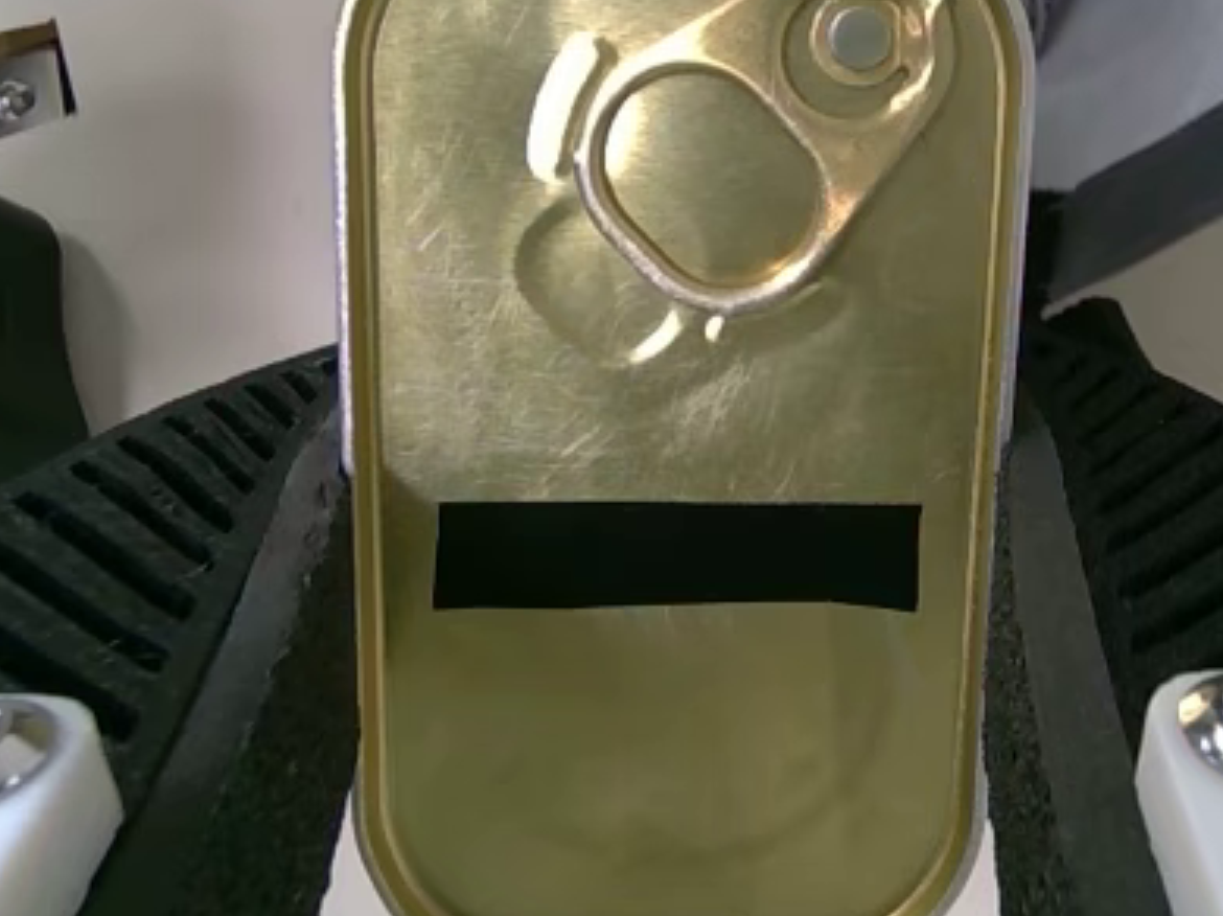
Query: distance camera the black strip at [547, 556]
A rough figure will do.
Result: 10 centimetres
